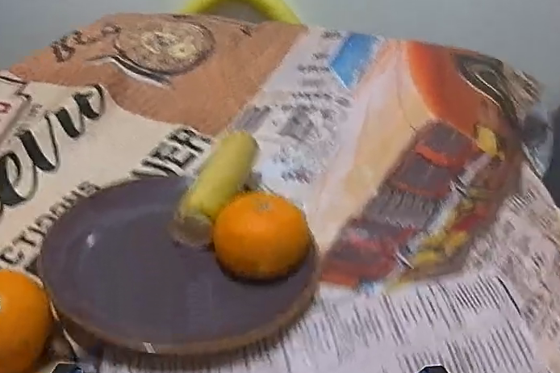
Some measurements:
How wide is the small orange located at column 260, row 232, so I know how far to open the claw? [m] about 0.065 m
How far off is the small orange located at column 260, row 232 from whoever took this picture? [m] about 0.324 m
